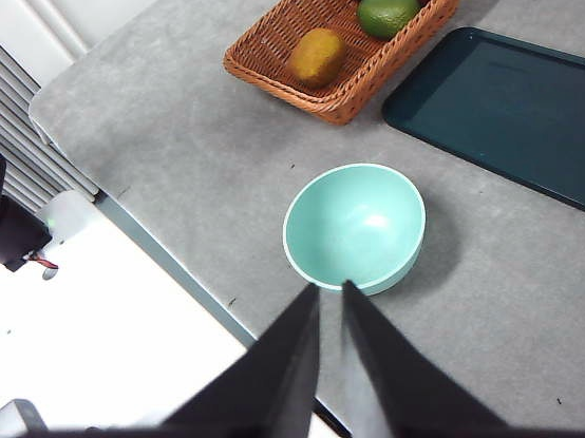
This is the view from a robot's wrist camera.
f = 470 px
Of the pair the desk @ 509,280 and the golden oval fruit @ 318,57, the one farther out is the golden oval fruit.
The camera depth at the mint-green bowl @ 354,226 is 0.430 metres.
The breadth of the golden oval fruit @ 318,57 is about 0.055 metres.
The black tray @ 531,116 lies at roughly 0.464 metres from the camera.
The 3D distance between the mint-green bowl @ 354,226 and the golden oval fruit @ 318,57 comes to 0.203 metres.
